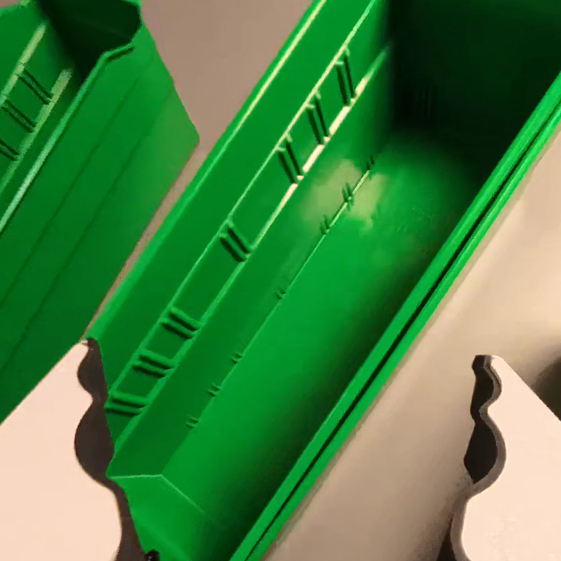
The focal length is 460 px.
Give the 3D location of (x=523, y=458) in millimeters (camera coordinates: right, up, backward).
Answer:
(48, -35, -83)

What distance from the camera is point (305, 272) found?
28.3cm

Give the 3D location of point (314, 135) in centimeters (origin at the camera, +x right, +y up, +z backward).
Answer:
(1.7, 6.5, -24.6)

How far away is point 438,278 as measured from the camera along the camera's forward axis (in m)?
0.176

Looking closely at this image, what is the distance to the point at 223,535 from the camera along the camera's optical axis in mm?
229

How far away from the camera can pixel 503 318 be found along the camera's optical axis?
0.263 metres

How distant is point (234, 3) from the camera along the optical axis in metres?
0.422

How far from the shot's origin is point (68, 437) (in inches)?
3.48

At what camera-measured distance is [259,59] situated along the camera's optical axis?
393 mm

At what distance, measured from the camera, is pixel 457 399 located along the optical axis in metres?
0.252

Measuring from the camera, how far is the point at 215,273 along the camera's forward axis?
228mm
